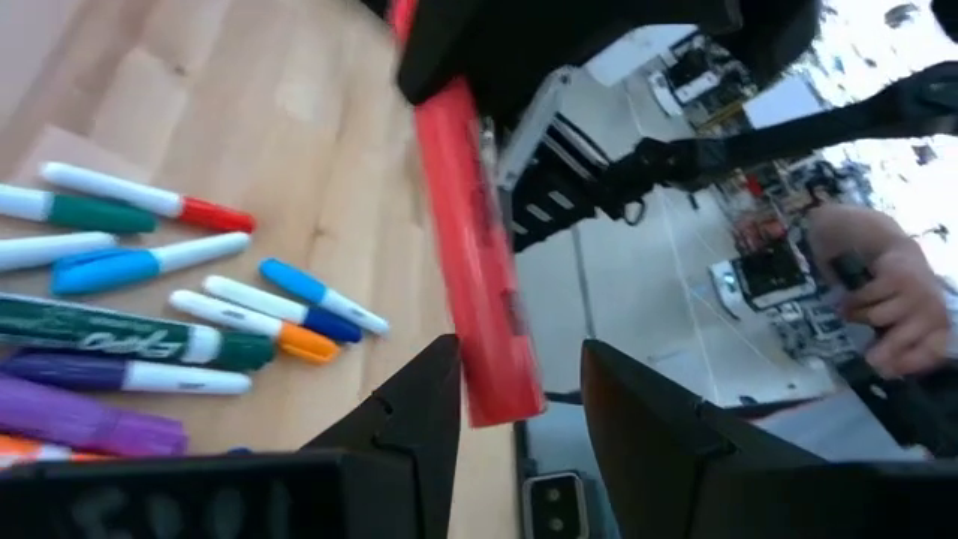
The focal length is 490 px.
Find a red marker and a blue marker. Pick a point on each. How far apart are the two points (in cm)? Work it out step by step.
Red marker: at (198, 211), depth ≈ 24.2 cm
Blue marker: at (288, 277), depth ≈ 26.5 cm
Difference across the image ≈ 4.9 cm
Depth difference = 26.5 - 24.2 = 2.3 cm
Total distance = √(difference across the image² + depth difference²) = √(4.9² + 2.3²) = 5.4 cm
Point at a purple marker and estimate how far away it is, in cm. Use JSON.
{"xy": [48, 413], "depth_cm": 16.7}
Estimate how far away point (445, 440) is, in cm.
8.2
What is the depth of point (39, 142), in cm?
21.0
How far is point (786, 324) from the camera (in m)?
4.506
